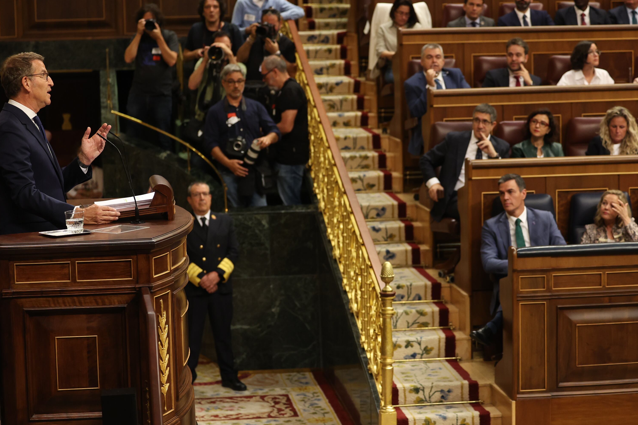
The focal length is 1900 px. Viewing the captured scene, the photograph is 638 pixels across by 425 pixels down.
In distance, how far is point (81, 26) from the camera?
14.8 m

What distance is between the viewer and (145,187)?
41.6 ft

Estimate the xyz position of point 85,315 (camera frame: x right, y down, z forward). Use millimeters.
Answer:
(-692, 304, 5638)

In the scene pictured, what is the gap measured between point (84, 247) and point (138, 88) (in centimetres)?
781

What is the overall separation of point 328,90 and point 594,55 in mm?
2837

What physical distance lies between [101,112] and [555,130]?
5.24m

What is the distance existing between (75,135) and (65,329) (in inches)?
417

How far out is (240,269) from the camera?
1181 cm

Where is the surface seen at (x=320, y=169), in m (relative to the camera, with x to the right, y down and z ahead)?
(0.01, -0.27, 11.88)

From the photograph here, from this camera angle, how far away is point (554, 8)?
14.7m

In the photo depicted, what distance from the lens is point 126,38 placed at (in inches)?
586

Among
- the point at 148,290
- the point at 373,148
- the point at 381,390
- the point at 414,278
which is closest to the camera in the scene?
the point at 148,290

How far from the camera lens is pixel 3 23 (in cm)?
1471

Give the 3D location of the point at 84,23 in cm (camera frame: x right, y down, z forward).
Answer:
(-183, -147, 1485)

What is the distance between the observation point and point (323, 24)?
16.2 m

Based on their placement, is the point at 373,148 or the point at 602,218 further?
the point at 373,148

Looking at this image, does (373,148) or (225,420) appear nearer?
(225,420)

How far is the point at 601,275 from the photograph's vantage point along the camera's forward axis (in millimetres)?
8683

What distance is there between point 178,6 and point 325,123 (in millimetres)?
4055

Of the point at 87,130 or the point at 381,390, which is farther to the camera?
the point at 381,390

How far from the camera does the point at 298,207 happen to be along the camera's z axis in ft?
39.0

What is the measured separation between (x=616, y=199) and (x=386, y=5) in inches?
168

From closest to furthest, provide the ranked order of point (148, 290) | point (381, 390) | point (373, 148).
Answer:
point (148, 290)
point (381, 390)
point (373, 148)
